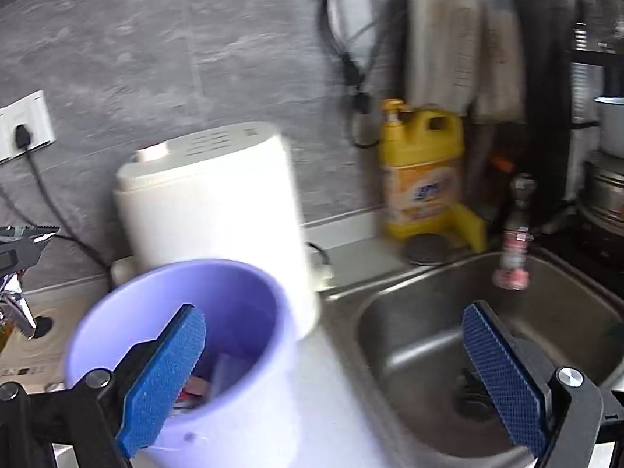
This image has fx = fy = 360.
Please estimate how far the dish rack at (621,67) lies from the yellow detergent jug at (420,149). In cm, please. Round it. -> 36 cm
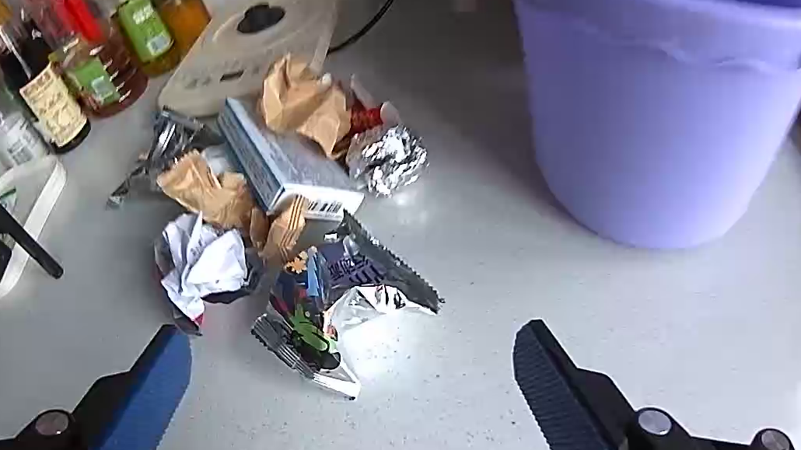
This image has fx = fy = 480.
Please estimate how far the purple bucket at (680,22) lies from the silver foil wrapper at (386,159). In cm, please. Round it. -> 20 cm
